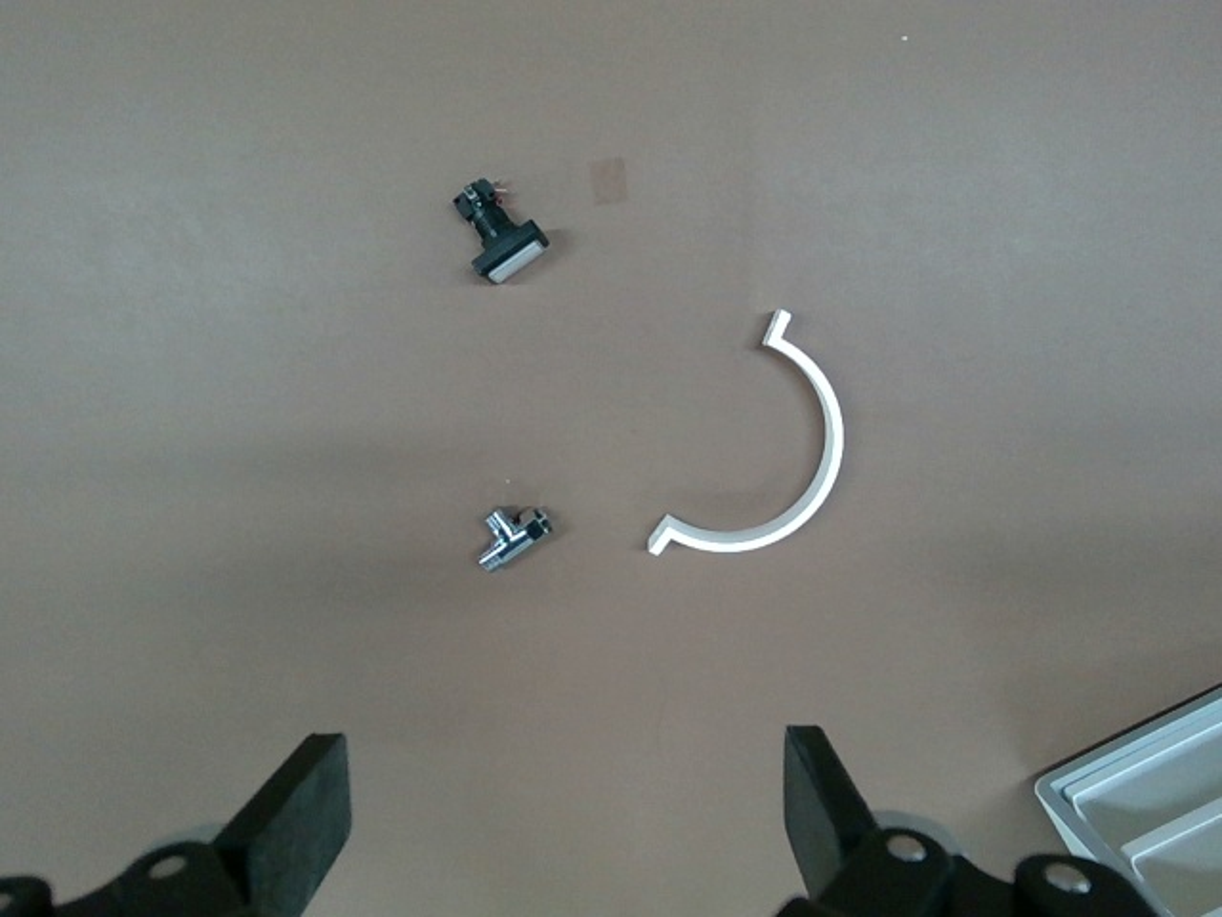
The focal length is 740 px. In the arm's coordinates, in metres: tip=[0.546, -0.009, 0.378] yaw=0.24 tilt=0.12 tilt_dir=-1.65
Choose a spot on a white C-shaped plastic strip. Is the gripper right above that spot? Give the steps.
White C-shaped plastic strip: at (673, 530)
Going straight down, the gripper lands at: (623, 443)
Offset right in the image ≈ 0.035 m
Offset up in the image ≈ -0.061 m
Image right, in the arm's axes = (cos(yaw), sin(yaw)) = (cos(0.24), sin(0.24)) = (0.971, 0.238)
Image up, in the arm's axes = (-sin(yaw), cos(yaw)) = (-0.238, 0.971)
Move = offset right × image right + offset up × image up = 0.035 × (0.971, 0.238) + (-0.061) × (-0.238, 0.971) = (0.049, -0.051) m
Target = tip + move = (0.546, -0.009) + (0.049, -0.051) = (0.595, -0.060) m
Distance to move = √(0.049² + (-0.051)²) = 0.071 m
Lined up (within 0.02 m)? 0.071 ≥ 0.02, so no
